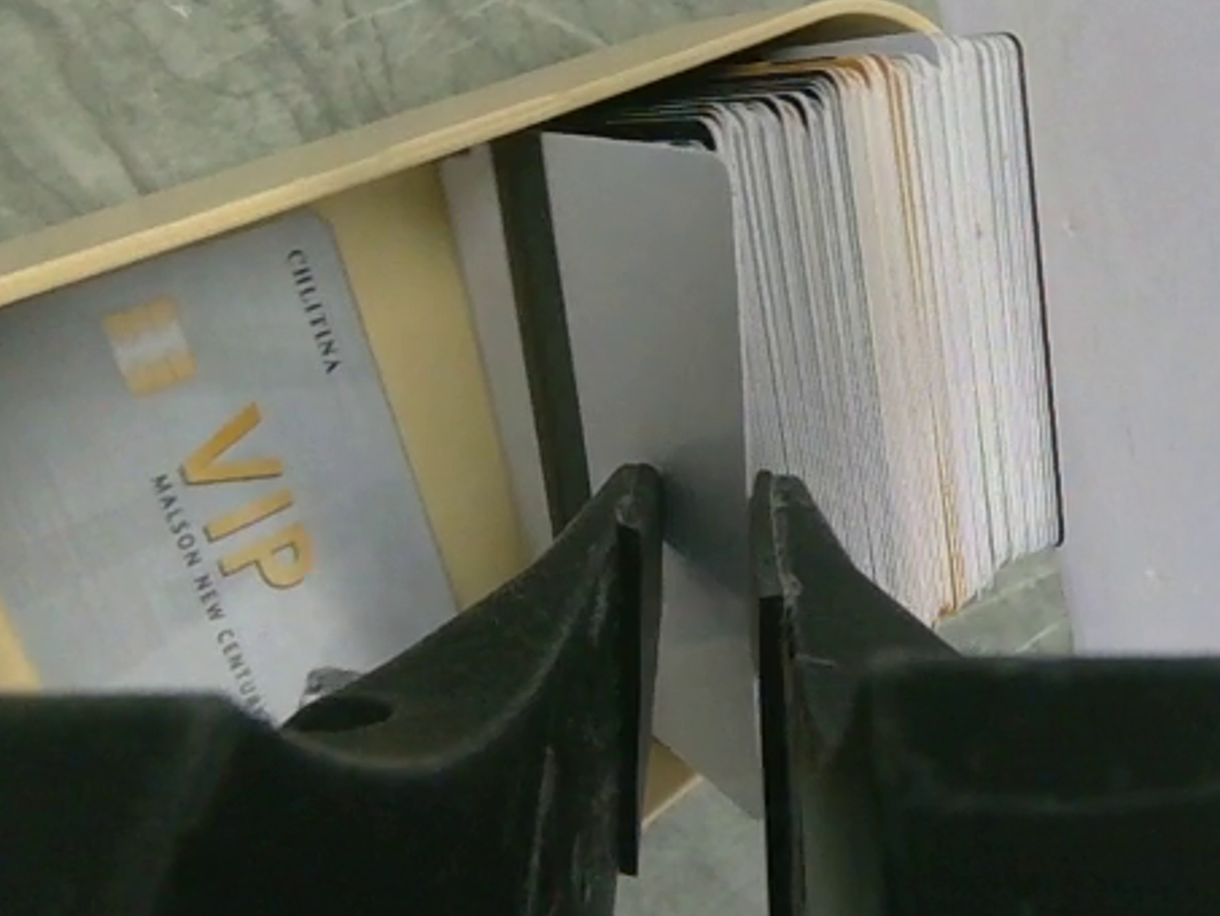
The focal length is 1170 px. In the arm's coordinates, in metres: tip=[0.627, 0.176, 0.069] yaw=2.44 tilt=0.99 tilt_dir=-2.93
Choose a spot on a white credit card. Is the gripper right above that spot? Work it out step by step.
White credit card: at (152, 418)
Going straight down, the gripper lands at: (559, 452)
Offset right in the picture ≈ -0.052 m
Offset up in the picture ≈ 0.010 m
Picture right, in the arm's axes = (cos(yaw), sin(yaw)) = (cos(2.44), sin(2.44)) = (-0.764, 0.645)
Picture up, in the arm's axes = (-sin(yaw), cos(yaw)) = (-0.645, -0.764)
Move = offset right × picture right + offset up × picture up = -0.052 × (-0.764, 0.645) + 0.010 × (-0.645, -0.764) = (0.033, -0.041) m
New position = tip + move = (0.627, 0.176) + (0.033, -0.041) = (0.660, 0.135) m
Length of the move = √(0.033² + (-0.041)²) = 0.053 m
Lined up (within 0.02 m)? 0.053 ≥ 0.02, so no
